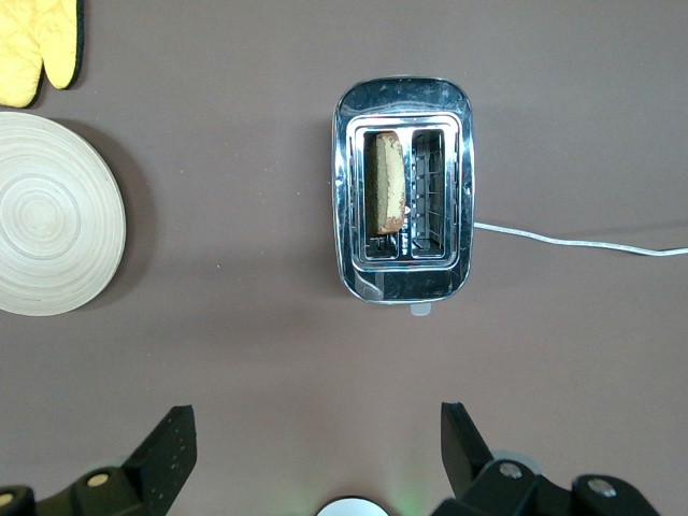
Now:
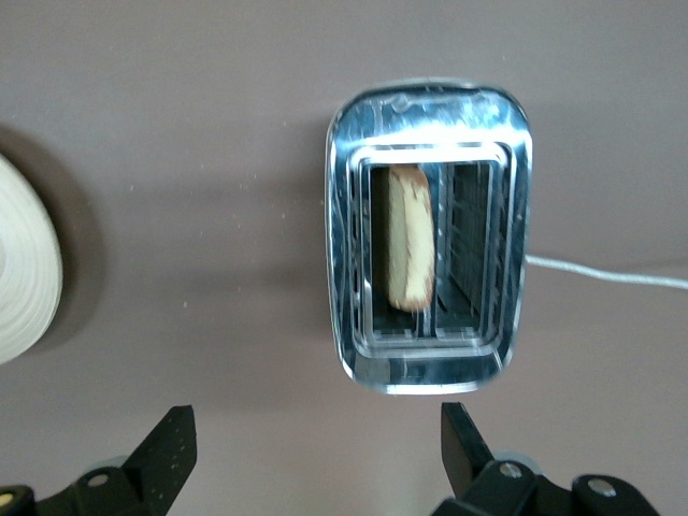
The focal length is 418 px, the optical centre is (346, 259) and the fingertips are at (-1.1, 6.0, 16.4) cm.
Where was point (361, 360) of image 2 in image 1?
[358, 277]
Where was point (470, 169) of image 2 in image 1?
[435, 142]
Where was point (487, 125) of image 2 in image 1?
[441, 103]
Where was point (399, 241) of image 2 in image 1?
[383, 180]
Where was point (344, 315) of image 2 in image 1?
[345, 240]
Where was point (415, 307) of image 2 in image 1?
[395, 228]
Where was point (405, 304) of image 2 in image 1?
[388, 226]
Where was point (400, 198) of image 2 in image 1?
[382, 149]
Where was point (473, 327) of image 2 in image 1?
[440, 254]
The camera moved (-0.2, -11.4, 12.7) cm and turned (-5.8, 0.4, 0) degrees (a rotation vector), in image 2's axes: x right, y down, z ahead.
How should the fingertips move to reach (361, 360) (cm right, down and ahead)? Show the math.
Same point in image 1: (358, 277)
Lens distortion: small
With the camera's turn undone = (358, 277) rotated by (5.8, -0.4, 0) degrees = (355, 235)
Shift in y = 235 - 360 = -125 px
Pixels from centre = 235 - 259 = -24 px
Depth = (focal length * move down - pixels from centre * move ahead) / shift = (418 * (-11.4) - (-24) * 12.7) / (-125) = (-4765.2 - (-304.8)) / (-125) = -4460.4 / (-125) = 35.7 cm
Right of the camera = (x - centre x) * depth / focal length = (361 - 346) * 35.7 / 418 = 1.3 cm
Down from the camera = (y - centre y) * depth / focal length = (360 - 259) * 35.7 / 418 = 8.6 cm
From the fingertips = (right, down, depth) - fingertips = (1.3, 8.6, 35.7) - (-1.1, 6.0, 16.4) = (2.4, 2.6, 19.3) cm
Between the fingers? no
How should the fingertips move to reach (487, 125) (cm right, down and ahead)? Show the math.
Same point in image 1: (441, 103)
Lens distortion: small
With the camera's turn undone = (441, 103) rotated by (5.8, -0.4, 0) degrees = (442, 53)
Shift in y = 53 - 125 = -72 px
Pixels from centre = 53 - 259 = -206 px
Depth = (focal length * move down - pixels from centre * move ahead) / shift = (418 * (-11.4) - (-206) * 12.7) / (-72) = (-4765.2 - (-2616.2)) / (-72) = -2149 / (-72) = 29.8 cm
Right of the camera: about 10.2 cm
Down from the camera: about -9.7 cm
From the fingertips = (right, down, depth) - fingertips = (10.2, -9.7, 29.8) - (-1.1, 6.0, 16.4) = (11.3, -15.7, 13.4) cm
Between the fingers? no
